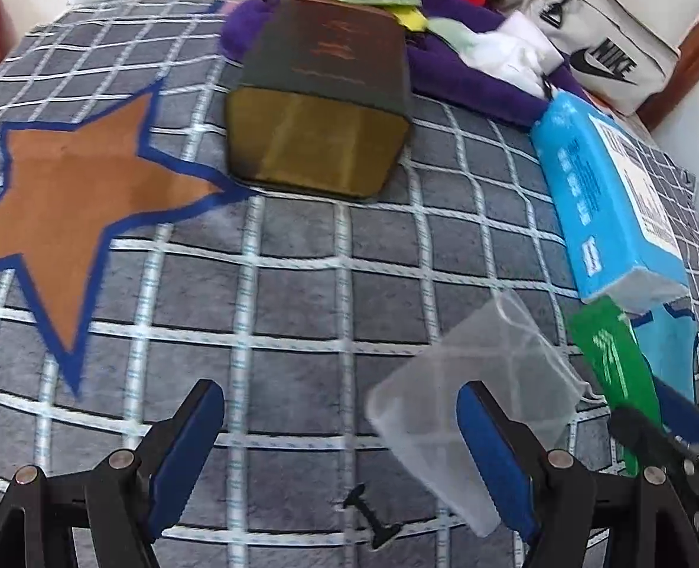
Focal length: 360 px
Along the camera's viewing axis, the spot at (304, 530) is 115 millimeters out.
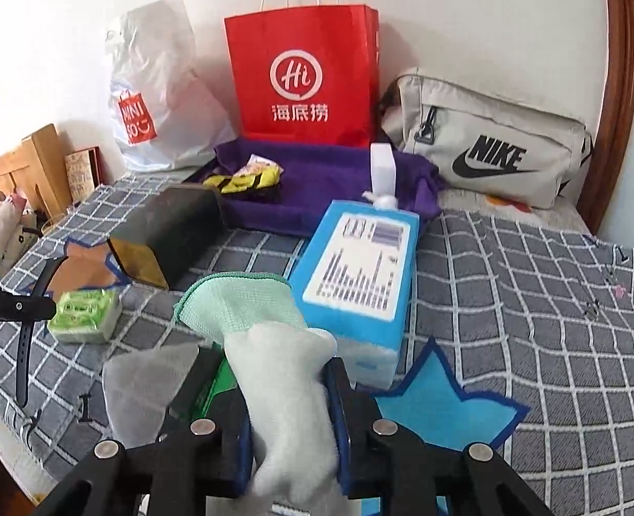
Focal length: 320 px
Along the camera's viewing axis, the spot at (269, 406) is 85 millimeters out.
